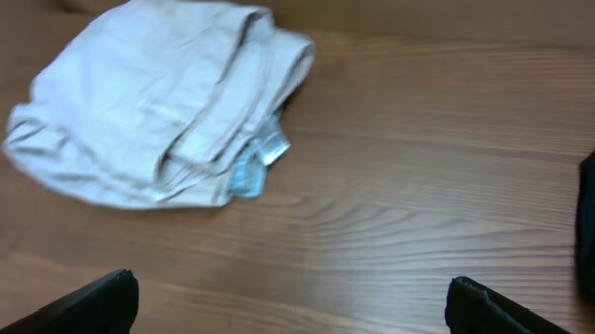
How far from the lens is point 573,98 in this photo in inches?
16.38

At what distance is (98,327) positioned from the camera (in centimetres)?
7.7

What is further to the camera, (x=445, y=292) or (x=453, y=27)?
(x=453, y=27)

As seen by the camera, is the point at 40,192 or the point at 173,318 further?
the point at 40,192

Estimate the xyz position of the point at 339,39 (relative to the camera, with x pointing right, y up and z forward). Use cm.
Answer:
(6.0, 18.2, 47.5)

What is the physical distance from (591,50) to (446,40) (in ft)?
0.60

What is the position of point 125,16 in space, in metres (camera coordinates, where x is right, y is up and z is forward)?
(-0.198, 0.173, 0.379)

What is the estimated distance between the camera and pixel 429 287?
1.149 feet

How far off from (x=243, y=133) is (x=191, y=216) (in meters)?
0.13

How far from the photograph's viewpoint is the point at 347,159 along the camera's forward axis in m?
0.41

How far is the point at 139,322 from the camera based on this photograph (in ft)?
1.18

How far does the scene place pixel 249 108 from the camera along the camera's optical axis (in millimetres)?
343

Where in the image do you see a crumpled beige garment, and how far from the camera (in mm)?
[161, 99], 346 mm

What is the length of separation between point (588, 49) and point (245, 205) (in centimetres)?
48.9

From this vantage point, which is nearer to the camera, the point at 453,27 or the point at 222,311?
the point at 222,311

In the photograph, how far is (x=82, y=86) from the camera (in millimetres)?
345

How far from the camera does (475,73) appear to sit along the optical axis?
0.44 meters

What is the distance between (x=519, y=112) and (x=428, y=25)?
16.1 cm
